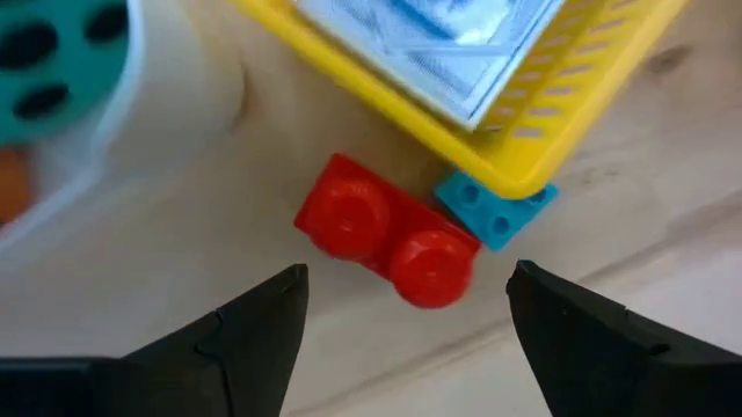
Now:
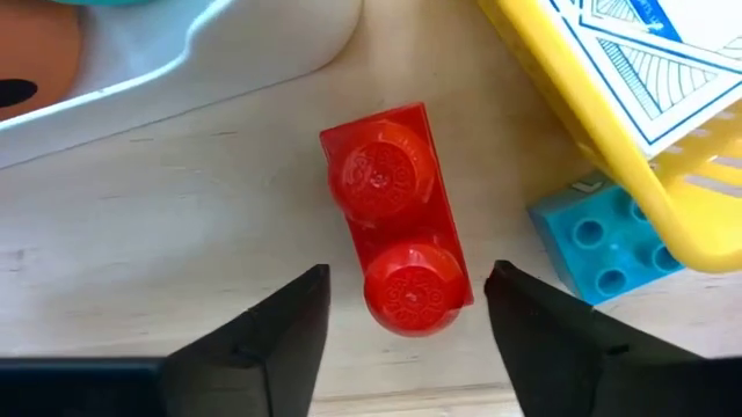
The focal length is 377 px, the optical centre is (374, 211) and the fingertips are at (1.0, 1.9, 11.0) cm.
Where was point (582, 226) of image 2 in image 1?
[464, 191]
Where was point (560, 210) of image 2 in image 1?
[442, 185]
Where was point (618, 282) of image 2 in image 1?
[505, 224]
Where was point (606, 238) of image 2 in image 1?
[483, 195]
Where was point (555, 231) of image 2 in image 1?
[445, 200]
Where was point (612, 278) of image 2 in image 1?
[502, 223]
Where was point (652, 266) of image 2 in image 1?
[526, 205]
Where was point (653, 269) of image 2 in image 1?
[528, 207]
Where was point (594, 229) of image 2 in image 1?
[472, 191]
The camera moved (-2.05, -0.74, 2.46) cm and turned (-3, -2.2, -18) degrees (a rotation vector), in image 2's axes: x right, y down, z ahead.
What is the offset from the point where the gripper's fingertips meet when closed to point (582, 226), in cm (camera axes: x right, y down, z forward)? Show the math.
In image 1: (464, 191)
Lens distortion: small
Corrected for the turn = (464, 191) rotated by (3, 2.2, 18) degrees = (484, 203)
Disparity in x = 484 − 582 = -98 px
Pixels from centre = 484 − 374 = 110 px
Depth = (focal length × move right − pixels from centre × move ahead) ÷ disparity = (377 × (-2.05) − 110 × 2.46) ÷ (-98) = (-772.85 − 270.6) ÷ (-98) = -1043.45 ÷ (-98) = 10.6 cm
Right of the camera = (x − centre x) × depth ÷ focal length = (582 − 374) × 10.6 ÷ 377 = 5.8 cm
Down from the camera = (y − centre y) × depth ÷ focal length = (226 − 211) × 10.6 ÷ 377 = 0.4 cm
Offset = (right, down, depth) − fingertips = (5.8, 0.4, 10.6) − (1.0, 1.9, 11.0) = (4.8, -1.5, -0.4) cm
Is that point where the fingertips would close? maybe
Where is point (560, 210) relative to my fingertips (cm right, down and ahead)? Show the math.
In image 1: (442, 185)
Lens distortion: small
Corrected for the turn = (442, 185) rotated by (3, 2.2, 18) degrees = (465, 190)
Disparity in x = 465 − 560 = -95 px
Pixels from centre = 465 − 374 = 91 px
Depth = (focal length × move right − pixels from centre × move ahead) ÷ disparity = (377 × (-2.05) − 91 × 2.46) ÷ (-95) = (-772.85 − 223.86) ÷ (-95) = -996.71 ÷ (-95) = 10.5 cm
Right of the camera = (x − centre x) × depth ÷ focal length = (560 − 374) × 10.5 ÷ 377 = 5.2 cm
Down from the camera = (y − centre y) × depth ÷ focal length = (210 − 211) × 10.5 ÷ 377 = 0.0 cm
Offset = (right, down, depth) − fingertips = (5.2, 0.0, 10.5) − (1.0, 1.9, 11.0) = (4.2, -1.9, -0.5) cm
Is that point where the fingertips would close? no
